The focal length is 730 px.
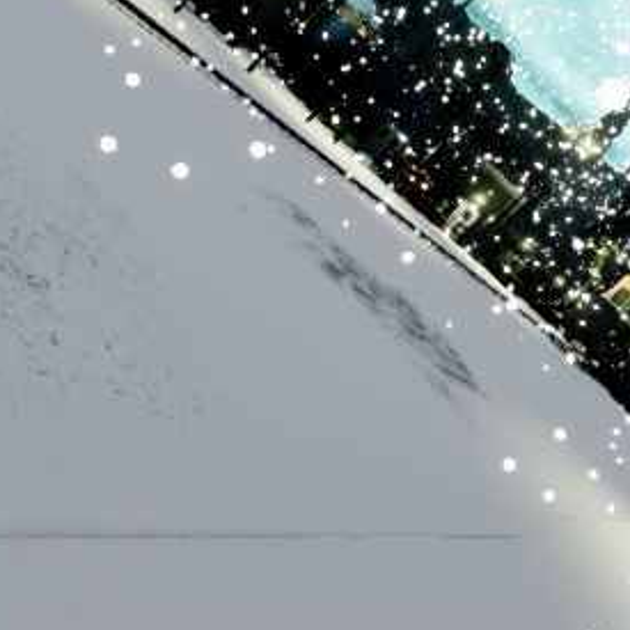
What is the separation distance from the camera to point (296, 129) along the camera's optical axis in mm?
24899

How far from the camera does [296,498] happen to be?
5.53 m

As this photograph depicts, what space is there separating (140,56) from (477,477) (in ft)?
36.0

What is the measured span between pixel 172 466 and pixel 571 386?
30497 millimetres

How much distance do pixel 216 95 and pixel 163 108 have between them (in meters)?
6.21

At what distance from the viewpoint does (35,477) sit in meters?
3.76

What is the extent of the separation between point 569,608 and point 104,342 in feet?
19.8

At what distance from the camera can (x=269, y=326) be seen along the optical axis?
8.81 m

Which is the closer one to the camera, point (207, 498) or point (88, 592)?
point (88, 592)

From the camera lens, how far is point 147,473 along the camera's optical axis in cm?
484

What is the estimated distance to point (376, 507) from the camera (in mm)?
6478

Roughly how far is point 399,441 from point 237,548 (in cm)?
488

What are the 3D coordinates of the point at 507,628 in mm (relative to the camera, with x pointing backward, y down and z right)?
(-6712, 2737, 1733)

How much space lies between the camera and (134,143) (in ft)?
33.7

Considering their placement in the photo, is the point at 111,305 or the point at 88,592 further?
the point at 111,305

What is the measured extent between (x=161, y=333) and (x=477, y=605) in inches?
143

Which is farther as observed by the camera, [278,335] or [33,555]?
[278,335]

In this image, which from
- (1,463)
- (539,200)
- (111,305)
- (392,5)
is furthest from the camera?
(539,200)

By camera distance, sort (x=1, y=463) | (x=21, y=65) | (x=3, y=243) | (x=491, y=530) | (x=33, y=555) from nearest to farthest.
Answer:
(x=33, y=555)
(x=1, y=463)
(x=3, y=243)
(x=491, y=530)
(x=21, y=65)

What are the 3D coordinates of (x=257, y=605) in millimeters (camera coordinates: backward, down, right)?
(-4357, 1599, -297)

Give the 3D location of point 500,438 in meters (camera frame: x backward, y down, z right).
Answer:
(-13.65, 2.22, 3.48)

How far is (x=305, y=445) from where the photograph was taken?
7.12 meters

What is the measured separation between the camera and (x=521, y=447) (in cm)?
1442
